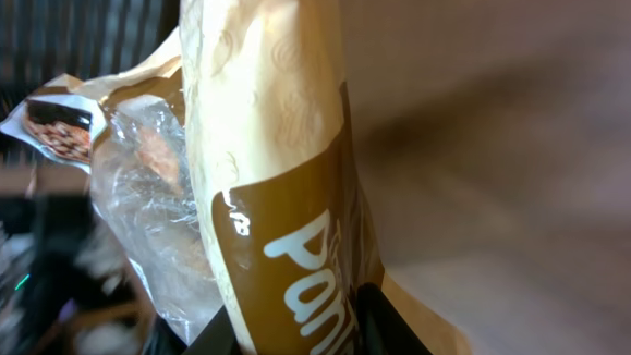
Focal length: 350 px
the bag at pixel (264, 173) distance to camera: 6.0 cm
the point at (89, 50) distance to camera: 39.7 cm
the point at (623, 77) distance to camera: 17.1 cm
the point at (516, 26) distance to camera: 20.3 cm
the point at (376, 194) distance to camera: 27.1 cm
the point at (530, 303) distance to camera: 20.0 cm
